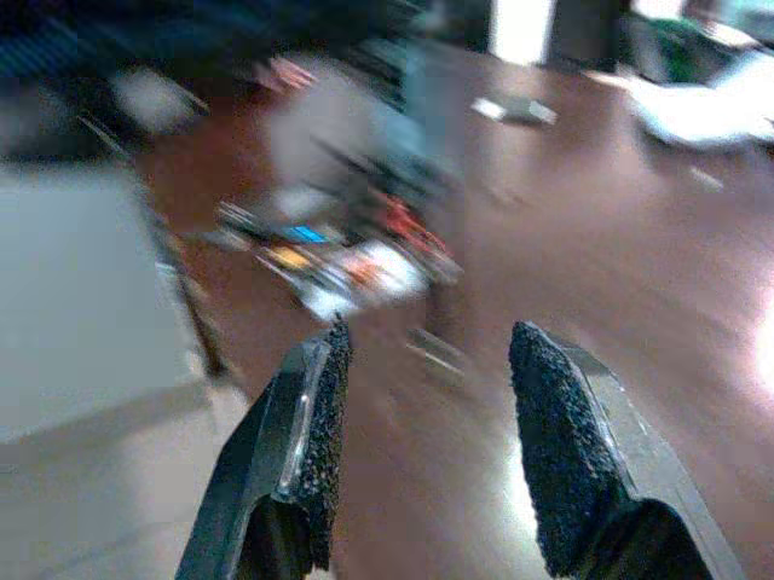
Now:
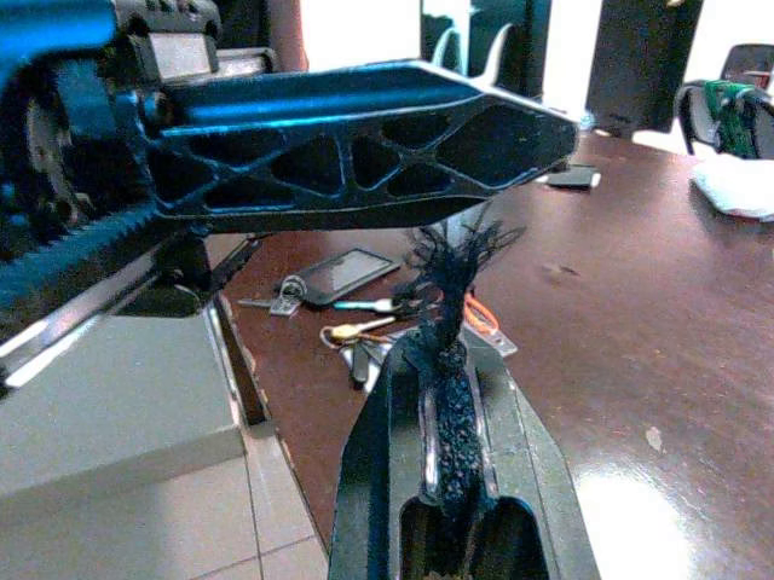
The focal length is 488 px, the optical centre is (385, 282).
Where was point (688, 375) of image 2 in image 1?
[618, 283]
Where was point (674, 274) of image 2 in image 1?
[611, 197]
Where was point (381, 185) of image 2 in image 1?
moved
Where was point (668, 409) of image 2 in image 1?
[598, 313]
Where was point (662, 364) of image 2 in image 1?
[595, 275]
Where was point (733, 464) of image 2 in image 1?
[651, 355]
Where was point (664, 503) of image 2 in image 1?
hidden
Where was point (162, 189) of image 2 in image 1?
moved
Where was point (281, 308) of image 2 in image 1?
[228, 240]
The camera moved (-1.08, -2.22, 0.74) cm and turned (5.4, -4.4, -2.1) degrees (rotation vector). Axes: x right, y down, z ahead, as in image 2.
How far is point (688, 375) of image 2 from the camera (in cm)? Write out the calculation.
Same point in image 1: (618, 283)
Lens distortion: small
Corrected for the turn = (618, 283) rotated by (-5.4, 4.4, 2.1) degrees = (666, 340)
Parallax in y = 340 - 375 = -35 px
Pixels from centre = 340 - 282 = 58 px
Depth = (focal length * move down - pixels from centre * move ahead) / parallax = (488 * (-2.22) - 58 * 0.74) / (-35) = (-1083.36 - 42.92) / (-35) = -1126.28 / (-35) = 32.2 cm
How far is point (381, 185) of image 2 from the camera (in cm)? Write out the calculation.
Same point in image 1: it moved, so can't triangulate
Depth by eye ~ 8.2 cm
